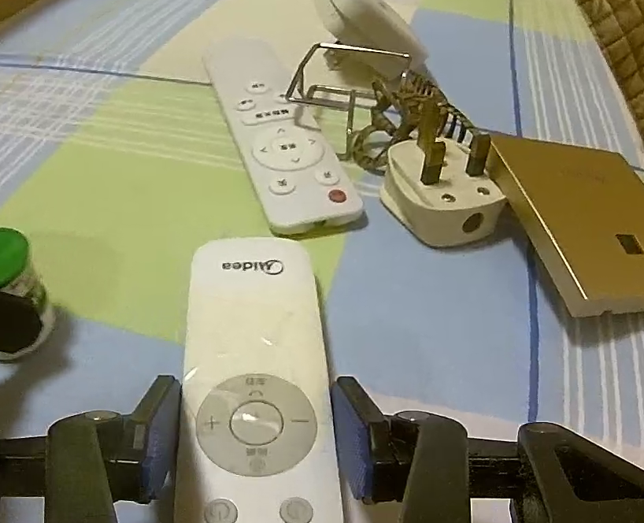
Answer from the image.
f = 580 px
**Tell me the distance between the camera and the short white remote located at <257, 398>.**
approx. 14.0 cm

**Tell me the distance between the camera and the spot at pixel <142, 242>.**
approx. 22.3 cm

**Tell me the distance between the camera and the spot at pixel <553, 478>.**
approx. 7.5 cm

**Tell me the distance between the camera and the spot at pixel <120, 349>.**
approx. 18.6 cm

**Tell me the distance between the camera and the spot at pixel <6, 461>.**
approx. 8.0 cm

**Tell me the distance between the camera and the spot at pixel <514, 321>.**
approx. 20.7 cm

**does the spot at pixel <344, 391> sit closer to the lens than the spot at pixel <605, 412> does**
yes

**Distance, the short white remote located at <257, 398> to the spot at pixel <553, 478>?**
approx. 8.1 cm

